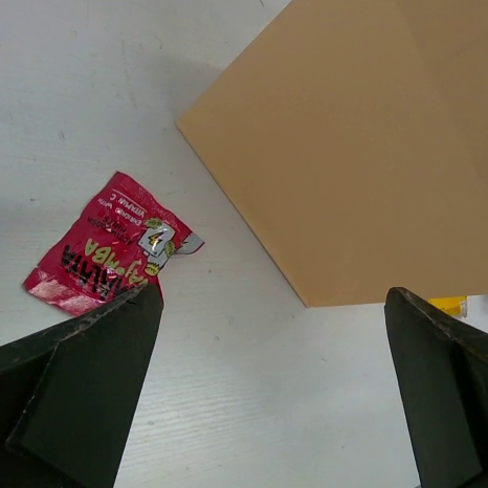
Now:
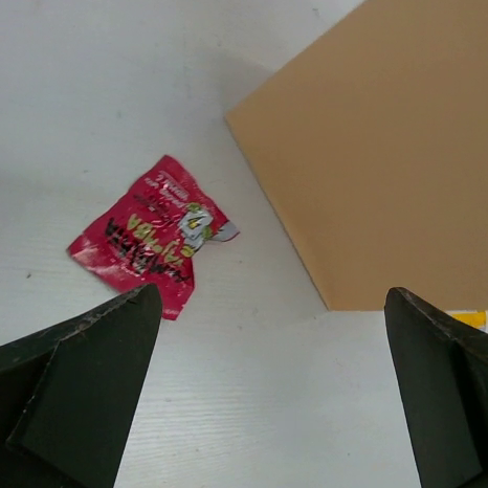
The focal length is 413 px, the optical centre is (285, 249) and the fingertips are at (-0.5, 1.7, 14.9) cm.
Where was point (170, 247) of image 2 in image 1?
[133, 268]
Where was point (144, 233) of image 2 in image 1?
[104, 256]
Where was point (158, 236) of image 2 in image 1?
[119, 258]
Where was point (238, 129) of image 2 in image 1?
[191, 134]
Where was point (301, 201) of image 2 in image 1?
[265, 203]
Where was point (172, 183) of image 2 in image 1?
[127, 201]
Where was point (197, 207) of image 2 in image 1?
[157, 223]
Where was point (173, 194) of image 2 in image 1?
[129, 212]
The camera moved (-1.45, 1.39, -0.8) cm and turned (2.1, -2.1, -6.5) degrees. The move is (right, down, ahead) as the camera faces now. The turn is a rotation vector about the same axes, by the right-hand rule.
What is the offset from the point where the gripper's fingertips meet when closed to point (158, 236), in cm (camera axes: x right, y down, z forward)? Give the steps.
In image 1: (119, 258)
Lens distortion: small
With the camera's turn undone = (119, 258) rotated by (-2.1, 2.1, 6.5) degrees = (135, 255)
Parallax in x = 135 - 158 = -23 px
Pixels from centre = 135 - 285 = -150 px
Depth = (focal length × move right - pixels from centre × move ahead) / parallax = (413 × (-1.45) - (-150) × (-0.8)) / (-23) = (-598.85 - 120) / (-23) = -718.85 / (-23) = 31.3 cm
Right of the camera = (x - centre x) × depth / focal length = (158 - 285) × 31.3 / 413 = -9.6 cm
Down from the camera = (y - centre y) × depth / focal length = (236 - 249) × 31.3 / 413 = -1.0 cm
From the fingertips = (right, down, depth) - fingertips = (-9.6, -1.0, 31.3) - (-0.5, 1.7, 14.9) = (-9.1, -2.7, 16.4) cm
If I closed now, would that point be between the fingertips? no
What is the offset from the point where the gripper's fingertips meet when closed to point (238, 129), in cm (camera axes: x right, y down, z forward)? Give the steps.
In image 1: (191, 134)
Lens distortion: small
With the camera's turn undone = (191, 134) rotated by (-2.1, 2.1, 6.5) degrees = (220, 142)
Parallax in x = 220 - 238 = -18 px
Pixels from centre = 220 - 285 = -65 px
Depth = (focal length × move right - pixels from centre × move ahead) / parallax = (413 × (-1.45) - (-65) × (-0.8)) / (-18) = (-598.85 - 52) / (-18) = -650.85 / (-18) = 36.2 cm
Right of the camera = (x - centre x) × depth / focal length = (238 - 285) × 36.2 / 413 = -4.1 cm
Down from the camera = (y - centre y) × depth / focal length = (129 - 249) × 36.2 / 413 = -10.5 cm
From the fingertips = (right, down, depth) - fingertips = (-4.1, -10.5, 36.2) - (-0.5, 1.7, 14.9) = (-3.6, -12.2, 21.3) cm
If I closed now, would that point be between the fingertips? no
